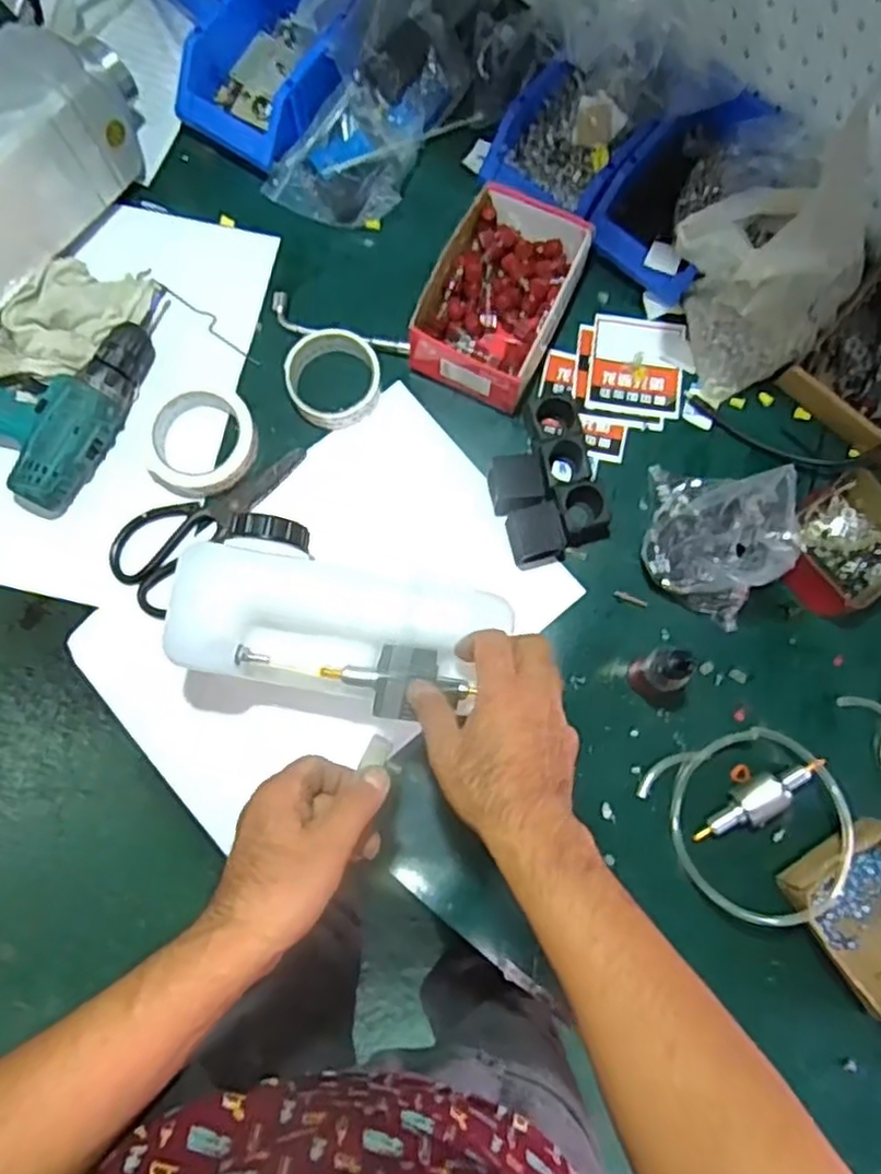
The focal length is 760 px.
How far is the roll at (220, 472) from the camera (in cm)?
70.5
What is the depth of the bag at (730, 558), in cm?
66.2
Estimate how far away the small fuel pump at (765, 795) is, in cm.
64.6
